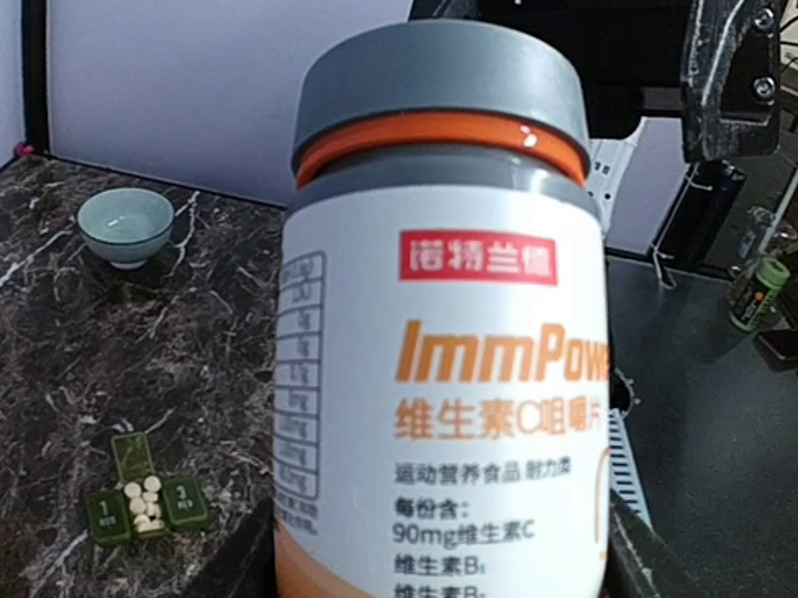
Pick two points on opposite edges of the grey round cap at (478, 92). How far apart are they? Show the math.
Actual size ≈ 4.3 cm
Opposite edges: (301, 94), (580, 91)
Size in the image = √((580 - 301)² + (94 - 91)²) = 279 px
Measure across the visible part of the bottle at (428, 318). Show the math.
Actual size ≈ 4.6 cm
Opposite edges: (279, 318), (605, 318)
Size in the image = 605 - 279 = 326 px
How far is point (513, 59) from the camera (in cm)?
7.7
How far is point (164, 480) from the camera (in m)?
0.376
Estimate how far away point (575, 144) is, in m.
0.081
